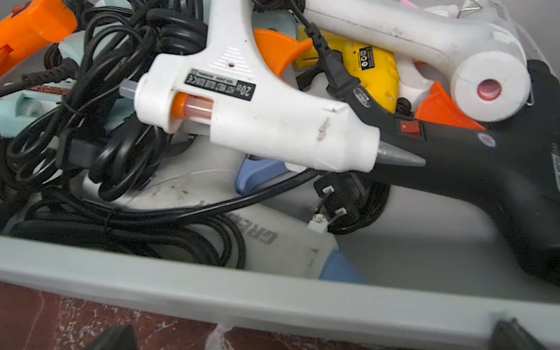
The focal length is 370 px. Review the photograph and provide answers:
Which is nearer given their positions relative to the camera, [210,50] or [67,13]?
[210,50]

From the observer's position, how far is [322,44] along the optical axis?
194mm

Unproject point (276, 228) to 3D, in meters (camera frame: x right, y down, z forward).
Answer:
(-0.001, 0.022, 0.174)

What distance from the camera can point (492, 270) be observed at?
0.19 metres

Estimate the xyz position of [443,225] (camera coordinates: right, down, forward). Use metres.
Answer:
(0.095, 0.027, 0.213)

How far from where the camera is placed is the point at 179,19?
7.53 inches

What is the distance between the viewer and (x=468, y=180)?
181 millimetres

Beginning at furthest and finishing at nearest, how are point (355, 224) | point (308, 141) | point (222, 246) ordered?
point (355, 224), point (222, 246), point (308, 141)

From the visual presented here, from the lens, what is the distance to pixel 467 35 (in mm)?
192

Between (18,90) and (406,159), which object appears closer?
(406,159)

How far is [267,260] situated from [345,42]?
14.9 centimetres

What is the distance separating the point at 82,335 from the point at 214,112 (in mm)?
133

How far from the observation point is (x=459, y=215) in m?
0.22

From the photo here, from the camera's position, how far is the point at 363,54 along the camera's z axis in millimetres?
236

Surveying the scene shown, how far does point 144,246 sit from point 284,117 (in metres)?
0.08

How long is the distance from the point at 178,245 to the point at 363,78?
14.5 cm

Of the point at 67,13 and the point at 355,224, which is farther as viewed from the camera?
the point at 67,13

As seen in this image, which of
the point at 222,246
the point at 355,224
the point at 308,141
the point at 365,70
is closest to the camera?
the point at 308,141

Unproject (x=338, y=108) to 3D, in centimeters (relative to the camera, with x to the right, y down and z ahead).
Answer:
(2.5, -2.7, 15.6)

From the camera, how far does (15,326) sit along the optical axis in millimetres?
215

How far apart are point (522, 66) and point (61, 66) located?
0.832 ft

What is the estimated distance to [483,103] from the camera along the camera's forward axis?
0.19 m

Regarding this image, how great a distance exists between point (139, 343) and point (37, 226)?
0.07 meters
